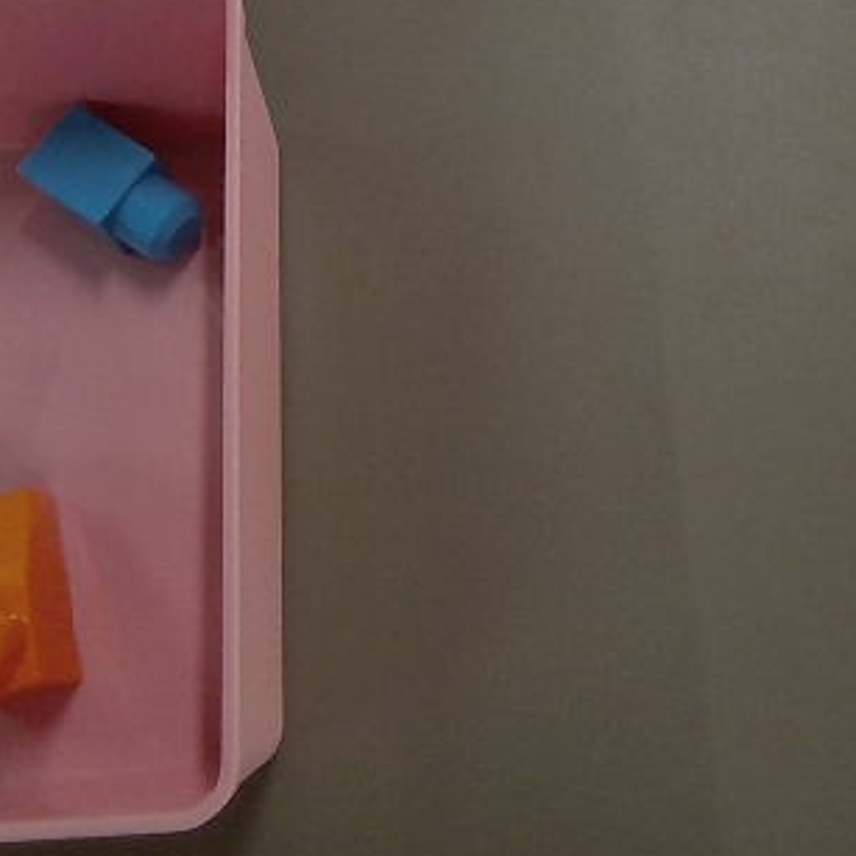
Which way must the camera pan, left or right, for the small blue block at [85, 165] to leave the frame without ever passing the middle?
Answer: right
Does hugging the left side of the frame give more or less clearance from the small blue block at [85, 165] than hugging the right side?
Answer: less
